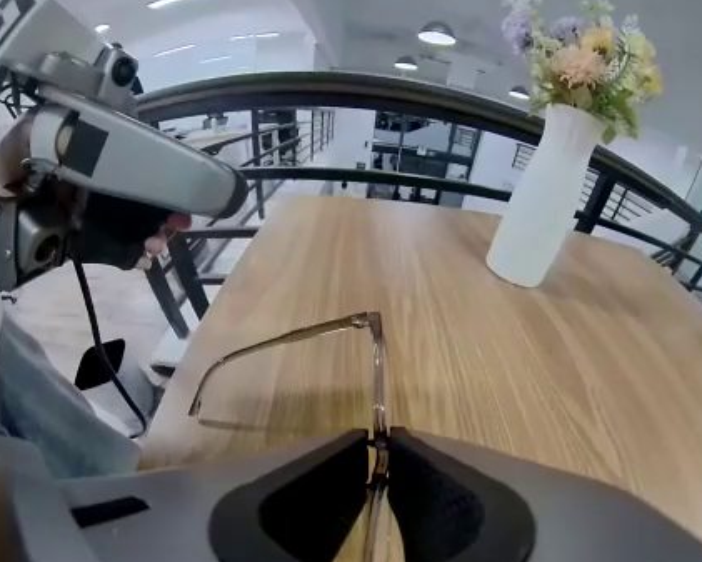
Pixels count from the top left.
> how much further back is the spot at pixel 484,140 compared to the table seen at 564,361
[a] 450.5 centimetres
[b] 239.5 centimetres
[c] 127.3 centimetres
[a]
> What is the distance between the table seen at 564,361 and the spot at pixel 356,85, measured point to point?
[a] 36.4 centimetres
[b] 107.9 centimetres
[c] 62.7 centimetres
[c]
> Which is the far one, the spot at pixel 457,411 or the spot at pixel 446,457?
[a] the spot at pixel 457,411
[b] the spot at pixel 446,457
[a]
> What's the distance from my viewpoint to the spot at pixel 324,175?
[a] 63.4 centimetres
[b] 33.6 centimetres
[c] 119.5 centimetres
[a]
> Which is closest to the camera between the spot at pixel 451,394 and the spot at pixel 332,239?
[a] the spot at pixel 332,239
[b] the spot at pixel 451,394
[b]
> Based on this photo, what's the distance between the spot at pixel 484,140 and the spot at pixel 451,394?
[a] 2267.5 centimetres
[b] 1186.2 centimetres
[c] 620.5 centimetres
[c]
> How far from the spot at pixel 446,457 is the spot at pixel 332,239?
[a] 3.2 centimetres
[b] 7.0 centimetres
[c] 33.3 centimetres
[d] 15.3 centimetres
[c]
